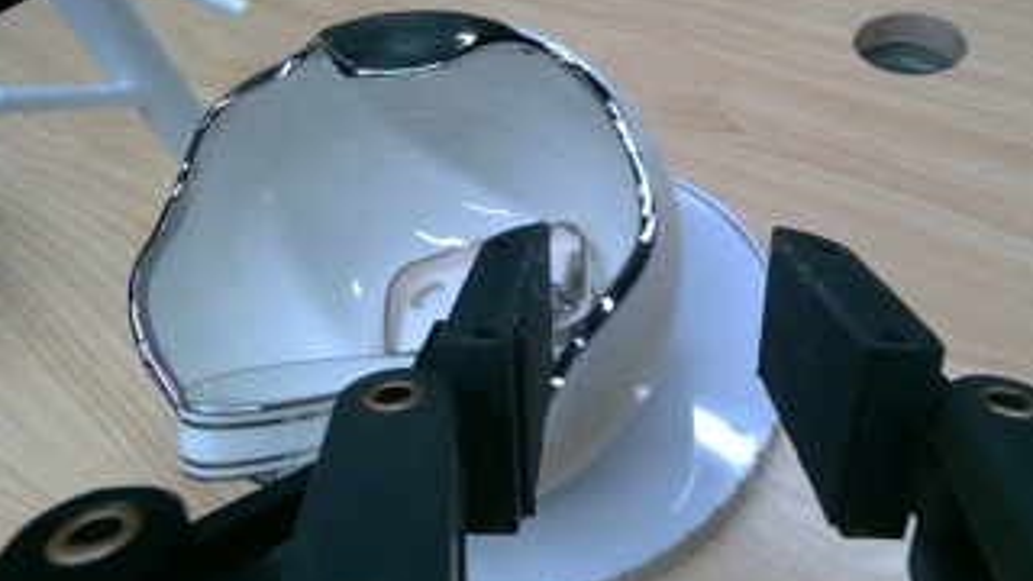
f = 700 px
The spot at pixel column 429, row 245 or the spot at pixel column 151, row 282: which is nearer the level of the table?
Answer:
The spot at pixel column 429, row 245.
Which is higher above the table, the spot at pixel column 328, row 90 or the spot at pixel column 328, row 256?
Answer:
The spot at pixel column 328, row 90.
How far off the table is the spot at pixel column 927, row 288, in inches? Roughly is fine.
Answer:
~0in.
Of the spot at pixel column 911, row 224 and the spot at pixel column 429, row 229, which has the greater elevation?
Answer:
The spot at pixel column 429, row 229.
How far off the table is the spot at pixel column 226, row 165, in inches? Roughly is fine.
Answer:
~3in.
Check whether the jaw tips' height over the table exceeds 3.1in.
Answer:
Yes.
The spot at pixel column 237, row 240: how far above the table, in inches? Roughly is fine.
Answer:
~3in.
